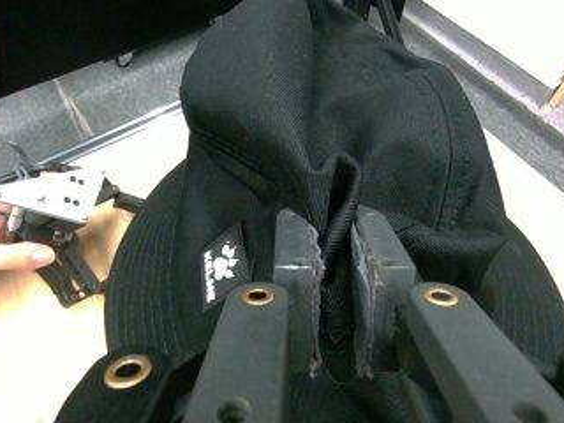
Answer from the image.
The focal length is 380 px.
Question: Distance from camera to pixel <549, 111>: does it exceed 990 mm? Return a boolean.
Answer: True

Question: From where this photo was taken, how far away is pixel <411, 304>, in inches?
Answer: Approximately 2.8 in

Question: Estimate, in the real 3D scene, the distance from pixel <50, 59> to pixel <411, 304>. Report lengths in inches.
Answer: Approximately 61.2 in

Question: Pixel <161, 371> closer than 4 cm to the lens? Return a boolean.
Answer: False

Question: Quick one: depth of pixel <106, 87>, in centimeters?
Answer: Approximately 148.4 cm

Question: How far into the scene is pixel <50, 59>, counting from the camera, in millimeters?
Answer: Approximately 1299 mm

